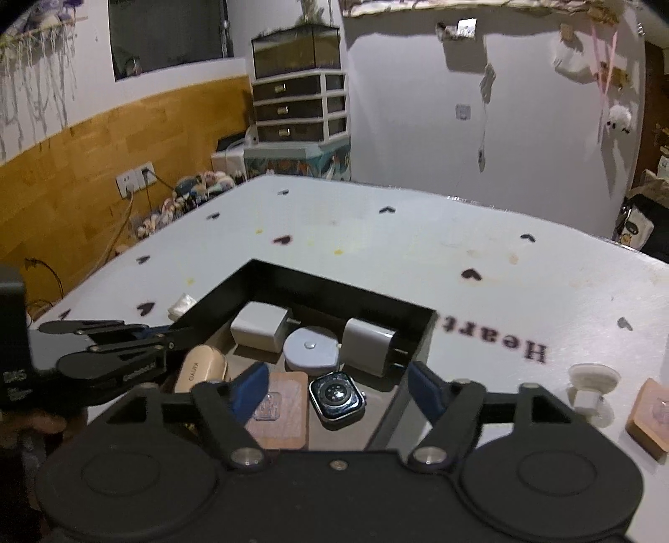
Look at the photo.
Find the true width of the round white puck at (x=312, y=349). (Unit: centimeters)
around 5.2 centimeters
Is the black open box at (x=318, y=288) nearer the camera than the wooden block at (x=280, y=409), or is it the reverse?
the wooden block
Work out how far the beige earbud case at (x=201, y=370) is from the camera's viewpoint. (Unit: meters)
around 0.237 meters
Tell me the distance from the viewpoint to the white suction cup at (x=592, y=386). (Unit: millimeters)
around 192 millimeters
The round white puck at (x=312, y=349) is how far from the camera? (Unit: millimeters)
around 278 millimeters
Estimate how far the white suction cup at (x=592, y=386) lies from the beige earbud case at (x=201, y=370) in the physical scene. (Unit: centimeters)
around 33.5 centimeters
